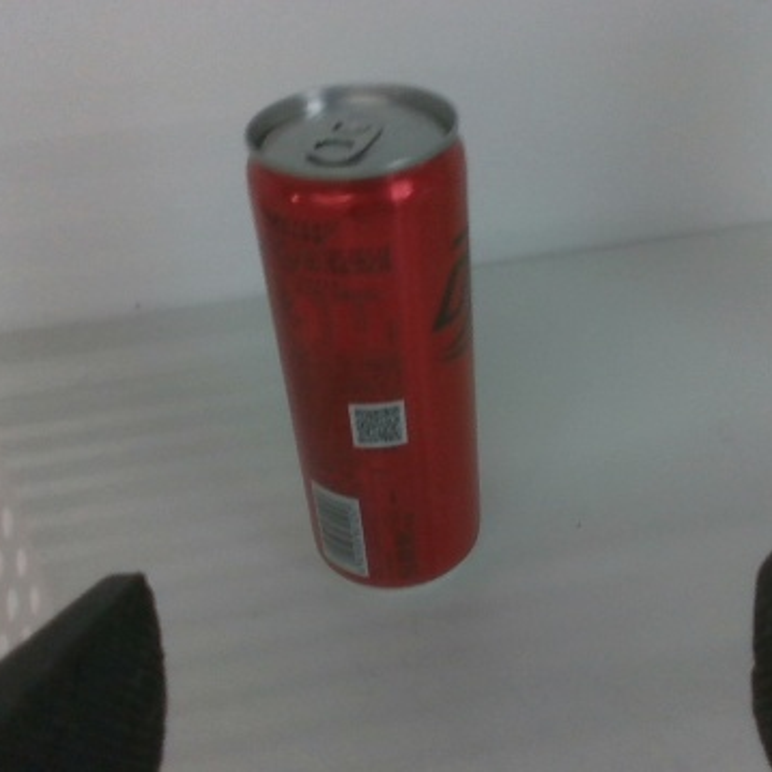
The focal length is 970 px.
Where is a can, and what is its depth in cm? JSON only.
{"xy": [373, 336], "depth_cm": 23.8}
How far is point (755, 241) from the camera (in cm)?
48.7
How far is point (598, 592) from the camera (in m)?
0.31
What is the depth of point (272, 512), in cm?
35.1
